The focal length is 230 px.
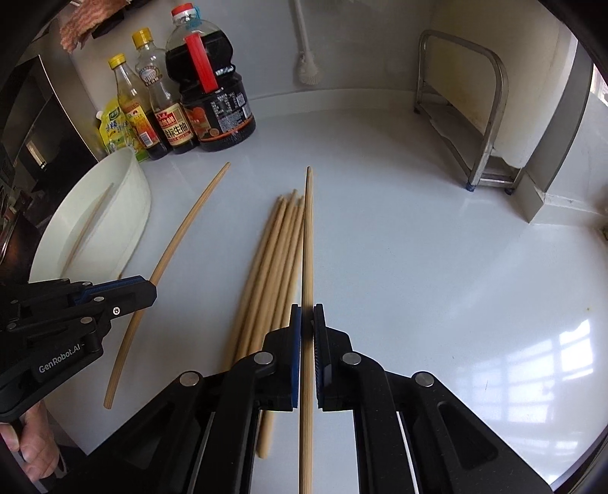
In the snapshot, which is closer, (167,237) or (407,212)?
(407,212)

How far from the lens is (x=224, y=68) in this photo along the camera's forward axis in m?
0.229

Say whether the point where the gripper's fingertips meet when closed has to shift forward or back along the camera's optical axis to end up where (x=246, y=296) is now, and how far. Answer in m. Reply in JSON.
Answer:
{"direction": "forward", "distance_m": 0.059}

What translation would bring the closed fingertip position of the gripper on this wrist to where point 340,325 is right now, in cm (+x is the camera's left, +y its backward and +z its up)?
(-2.5, -3.8, -1.3)

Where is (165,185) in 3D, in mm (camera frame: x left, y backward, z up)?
(219, -305, 115)

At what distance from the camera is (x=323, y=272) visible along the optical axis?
0.192 m

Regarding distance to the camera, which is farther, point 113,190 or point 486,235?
point 113,190

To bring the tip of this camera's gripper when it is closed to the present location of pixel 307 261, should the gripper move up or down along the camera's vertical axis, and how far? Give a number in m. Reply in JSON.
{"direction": "up", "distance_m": 0.035}

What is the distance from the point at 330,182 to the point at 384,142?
0.366 feet

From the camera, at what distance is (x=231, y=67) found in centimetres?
23.7

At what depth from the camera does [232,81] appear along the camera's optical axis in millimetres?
247

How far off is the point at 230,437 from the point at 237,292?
0.514 ft

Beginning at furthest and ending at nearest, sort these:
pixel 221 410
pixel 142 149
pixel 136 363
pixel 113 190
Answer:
1. pixel 142 149
2. pixel 113 190
3. pixel 136 363
4. pixel 221 410

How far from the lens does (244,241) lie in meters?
0.221

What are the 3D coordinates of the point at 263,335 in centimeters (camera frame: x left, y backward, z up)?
(3.1, -16.7, -5.7)

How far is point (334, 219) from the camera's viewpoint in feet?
0.713

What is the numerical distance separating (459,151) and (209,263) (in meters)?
0.314

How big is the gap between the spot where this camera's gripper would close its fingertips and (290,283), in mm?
62

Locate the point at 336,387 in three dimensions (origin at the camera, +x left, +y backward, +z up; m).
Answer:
(-0.010, -0.068, -0.042)

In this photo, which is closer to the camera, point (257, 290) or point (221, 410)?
point (221, 410)

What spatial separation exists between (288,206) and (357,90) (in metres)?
0.264

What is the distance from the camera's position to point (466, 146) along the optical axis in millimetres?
224

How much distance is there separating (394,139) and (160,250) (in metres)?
0.332

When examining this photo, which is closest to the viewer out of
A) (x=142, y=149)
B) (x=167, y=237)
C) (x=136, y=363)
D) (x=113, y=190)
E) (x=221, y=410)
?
(x=221, y=410)

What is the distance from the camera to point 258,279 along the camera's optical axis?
19.0 centimetres

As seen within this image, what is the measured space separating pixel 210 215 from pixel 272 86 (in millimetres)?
261

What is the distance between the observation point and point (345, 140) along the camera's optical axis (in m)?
0.286
